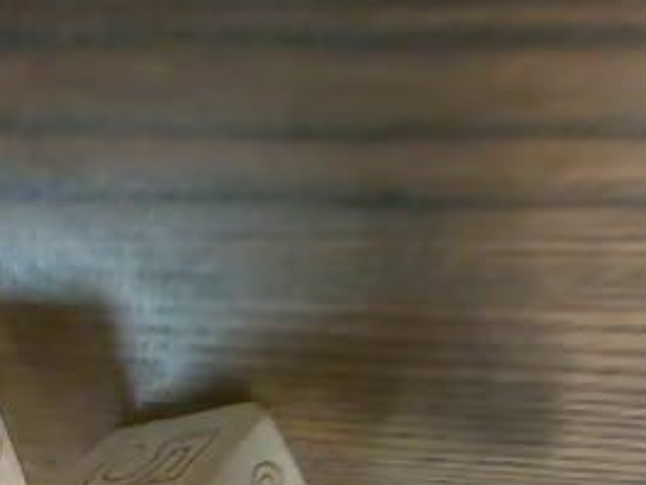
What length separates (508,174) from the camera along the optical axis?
93 mm

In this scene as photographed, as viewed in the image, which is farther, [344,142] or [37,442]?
[37,442]

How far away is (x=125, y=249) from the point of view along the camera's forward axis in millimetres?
119

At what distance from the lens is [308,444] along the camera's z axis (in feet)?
0.39

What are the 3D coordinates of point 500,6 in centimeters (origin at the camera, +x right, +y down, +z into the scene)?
(2.0, -2.6, 8.7)

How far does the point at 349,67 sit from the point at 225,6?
0.055 ft

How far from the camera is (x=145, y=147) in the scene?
11.2 centimetres

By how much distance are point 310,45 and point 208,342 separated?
46 mm

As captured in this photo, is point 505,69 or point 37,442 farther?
point 37,442

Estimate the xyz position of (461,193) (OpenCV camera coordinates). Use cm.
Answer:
(1.7, -0.6, 9.6)

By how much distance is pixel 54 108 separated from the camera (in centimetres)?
11.5

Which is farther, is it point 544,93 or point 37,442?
point 37,442

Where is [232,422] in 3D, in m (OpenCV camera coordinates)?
(-0.012, 0.026, 0.118)

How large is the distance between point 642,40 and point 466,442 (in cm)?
5.9

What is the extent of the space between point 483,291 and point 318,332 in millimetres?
25

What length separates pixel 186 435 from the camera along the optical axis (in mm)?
120

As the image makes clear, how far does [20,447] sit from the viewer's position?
143mm

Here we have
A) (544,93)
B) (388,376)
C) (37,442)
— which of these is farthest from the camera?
(37,442)

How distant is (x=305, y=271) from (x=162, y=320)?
0.083ft

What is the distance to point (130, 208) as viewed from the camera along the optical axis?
0.12m

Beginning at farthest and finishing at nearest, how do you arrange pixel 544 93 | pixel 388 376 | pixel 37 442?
pixel 37 442 > pixel 388 376 > pixel 544 93

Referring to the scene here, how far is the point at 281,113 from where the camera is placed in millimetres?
102
